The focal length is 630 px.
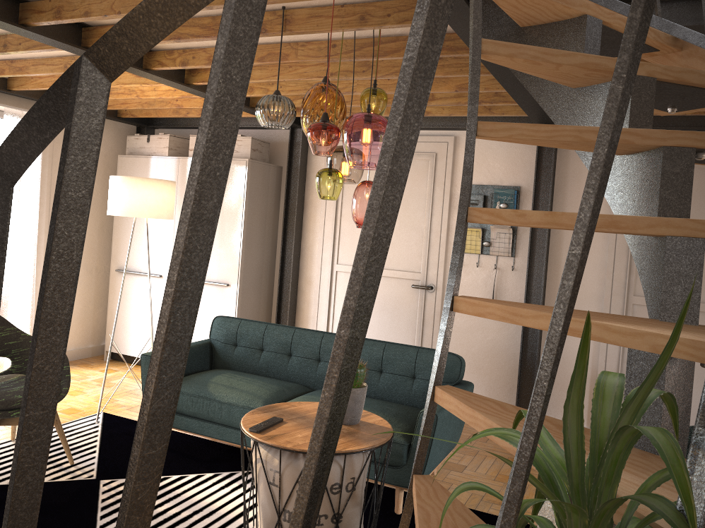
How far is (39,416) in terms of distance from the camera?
80 cm

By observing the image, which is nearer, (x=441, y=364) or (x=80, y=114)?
(x=80, y=114)

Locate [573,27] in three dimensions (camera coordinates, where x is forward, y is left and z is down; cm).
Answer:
(196, -70, -75)

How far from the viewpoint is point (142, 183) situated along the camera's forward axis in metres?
4.29

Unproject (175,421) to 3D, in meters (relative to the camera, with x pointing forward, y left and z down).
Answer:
(3.89, 1.09, 0.97)

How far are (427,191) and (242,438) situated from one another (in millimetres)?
3143

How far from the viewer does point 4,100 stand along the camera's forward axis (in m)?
5.03

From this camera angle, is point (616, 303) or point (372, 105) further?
point (616, 303)

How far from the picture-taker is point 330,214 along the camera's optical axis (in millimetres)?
5667

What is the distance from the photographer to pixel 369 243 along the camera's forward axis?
2.01 ft

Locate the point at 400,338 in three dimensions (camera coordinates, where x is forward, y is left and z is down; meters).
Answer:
(5.43, -0.42, 0.64)

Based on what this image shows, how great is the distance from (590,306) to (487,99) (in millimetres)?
1802

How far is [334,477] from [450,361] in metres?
1.46

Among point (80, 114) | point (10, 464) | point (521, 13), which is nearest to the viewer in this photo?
point (80, 114)

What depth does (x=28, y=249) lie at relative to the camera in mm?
5386

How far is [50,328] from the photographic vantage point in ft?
2.55

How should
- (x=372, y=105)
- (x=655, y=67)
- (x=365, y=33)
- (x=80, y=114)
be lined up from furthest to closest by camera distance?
(x=365, y=33) > (x=372, y=105) > (x=655, y=67) > (x=80, y=114)

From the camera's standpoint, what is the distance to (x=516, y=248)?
5005 millimetres

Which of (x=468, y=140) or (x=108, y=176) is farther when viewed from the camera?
(x=108, y=176)

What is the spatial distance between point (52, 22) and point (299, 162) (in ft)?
9.26

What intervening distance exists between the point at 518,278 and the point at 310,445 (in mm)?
4581

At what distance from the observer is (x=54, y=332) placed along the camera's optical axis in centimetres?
78

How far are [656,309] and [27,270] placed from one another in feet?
17.2
